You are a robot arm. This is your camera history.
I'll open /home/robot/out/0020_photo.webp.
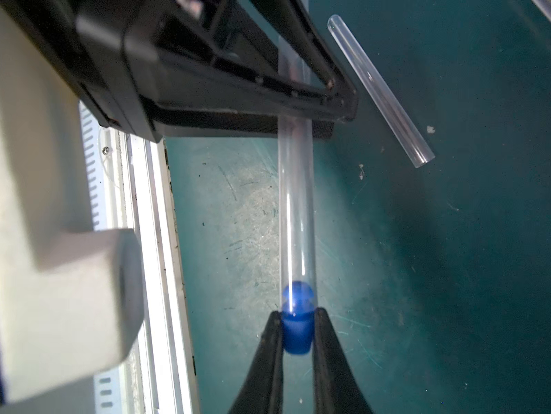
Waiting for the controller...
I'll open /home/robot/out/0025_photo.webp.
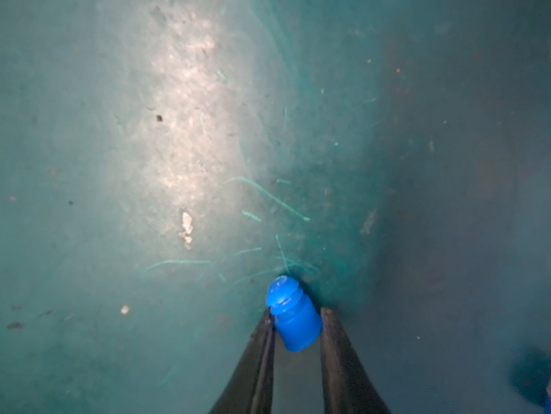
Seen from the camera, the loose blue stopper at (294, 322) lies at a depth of 3.4 in.
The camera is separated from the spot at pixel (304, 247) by 3.7 in.
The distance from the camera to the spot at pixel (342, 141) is 3.4 in.
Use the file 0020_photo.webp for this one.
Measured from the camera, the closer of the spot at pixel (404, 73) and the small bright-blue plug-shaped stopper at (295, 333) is the small bright-blue plug-shaped stopper at (295, 333).
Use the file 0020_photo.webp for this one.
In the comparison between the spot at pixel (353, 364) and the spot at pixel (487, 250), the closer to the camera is the spot at pixel (487, 250).
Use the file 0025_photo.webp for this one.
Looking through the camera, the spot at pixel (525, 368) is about 3.9 in away.
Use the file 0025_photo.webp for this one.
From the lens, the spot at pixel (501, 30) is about 3.0 in away.
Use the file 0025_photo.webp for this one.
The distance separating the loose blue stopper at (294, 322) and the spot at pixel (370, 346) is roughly 1.6 in.
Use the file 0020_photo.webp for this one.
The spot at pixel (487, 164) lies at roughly 6.2 in from the camera.
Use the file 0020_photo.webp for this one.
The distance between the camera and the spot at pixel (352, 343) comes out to 7.3 in.
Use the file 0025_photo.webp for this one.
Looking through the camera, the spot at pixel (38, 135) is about 3.6 in away.
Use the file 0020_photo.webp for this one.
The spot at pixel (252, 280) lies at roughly 8.7 in from the camera.
